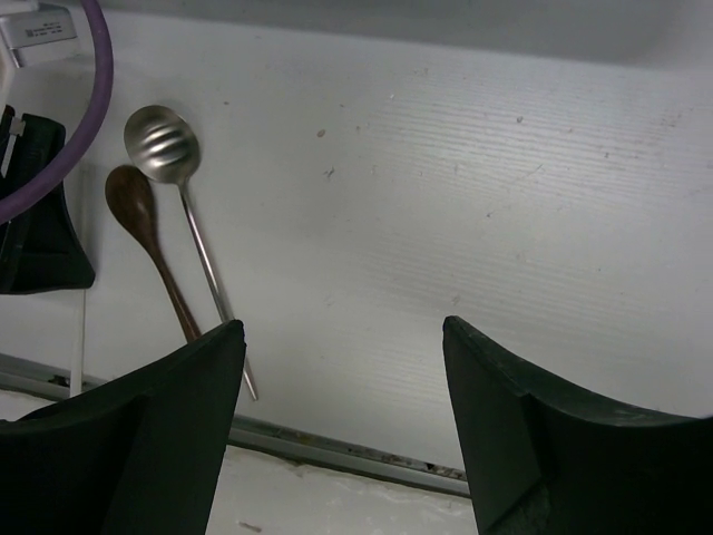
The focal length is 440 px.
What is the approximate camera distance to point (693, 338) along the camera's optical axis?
0.917 feet

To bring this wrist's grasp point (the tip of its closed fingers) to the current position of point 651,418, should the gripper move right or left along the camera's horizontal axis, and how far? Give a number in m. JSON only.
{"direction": "right", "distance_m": 0.048}

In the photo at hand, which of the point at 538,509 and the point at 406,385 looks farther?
the point at 406,385

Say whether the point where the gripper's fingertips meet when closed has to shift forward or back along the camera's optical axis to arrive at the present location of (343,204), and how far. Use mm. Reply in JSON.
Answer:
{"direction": "forward", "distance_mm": 148}

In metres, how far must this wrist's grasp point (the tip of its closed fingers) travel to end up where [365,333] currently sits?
0.16

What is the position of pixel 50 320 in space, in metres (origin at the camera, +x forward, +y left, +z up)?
(0.328, 0.232, -0.037)

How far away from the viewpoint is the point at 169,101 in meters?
0.30

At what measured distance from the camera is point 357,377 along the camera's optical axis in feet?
1.00

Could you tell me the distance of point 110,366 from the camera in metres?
0.33

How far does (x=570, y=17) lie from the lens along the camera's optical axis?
27.2 centimetres

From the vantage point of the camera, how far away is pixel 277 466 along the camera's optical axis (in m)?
0.32

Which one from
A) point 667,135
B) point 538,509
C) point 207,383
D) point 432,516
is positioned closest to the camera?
point 538,509

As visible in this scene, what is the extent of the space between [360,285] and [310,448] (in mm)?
123

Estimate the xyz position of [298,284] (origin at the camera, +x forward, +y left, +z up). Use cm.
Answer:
(30.5, 4.2, -1.0)

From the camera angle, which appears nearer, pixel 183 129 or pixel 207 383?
pixel 207 383

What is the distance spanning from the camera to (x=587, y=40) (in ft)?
0.89

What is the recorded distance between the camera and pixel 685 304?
0.28 meters

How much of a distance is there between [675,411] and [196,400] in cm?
31.0

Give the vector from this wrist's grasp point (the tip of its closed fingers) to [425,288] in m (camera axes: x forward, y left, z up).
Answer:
(0.147, -0.050, 0.008)

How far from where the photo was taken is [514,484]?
0.08 metres

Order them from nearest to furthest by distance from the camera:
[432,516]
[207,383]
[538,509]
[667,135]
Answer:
1. [538,509]
2. [207,383]
3. [667,135]
4. [432,516]

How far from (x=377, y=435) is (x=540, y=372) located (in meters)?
0.23

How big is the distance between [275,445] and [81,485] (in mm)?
273

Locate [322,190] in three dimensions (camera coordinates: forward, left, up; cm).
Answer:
(29.8, 2.4, 5.5)

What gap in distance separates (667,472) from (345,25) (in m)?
0.31

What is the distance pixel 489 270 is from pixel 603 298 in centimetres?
7.5

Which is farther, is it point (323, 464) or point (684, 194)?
point (323, 464)
